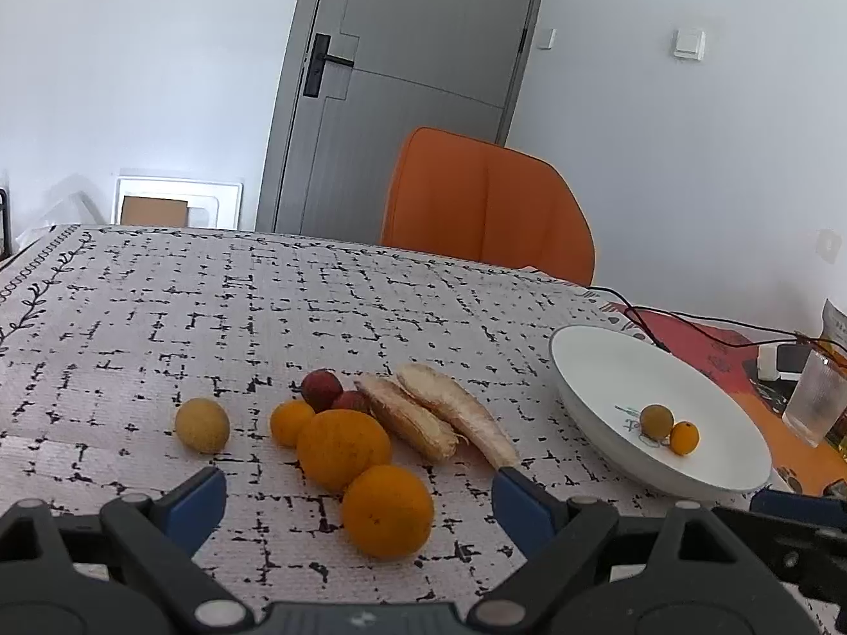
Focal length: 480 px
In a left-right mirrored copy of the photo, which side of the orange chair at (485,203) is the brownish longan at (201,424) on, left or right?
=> right
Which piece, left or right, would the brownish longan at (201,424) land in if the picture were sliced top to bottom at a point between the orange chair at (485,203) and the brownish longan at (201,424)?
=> left
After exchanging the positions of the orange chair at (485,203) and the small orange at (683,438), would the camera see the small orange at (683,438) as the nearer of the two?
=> no
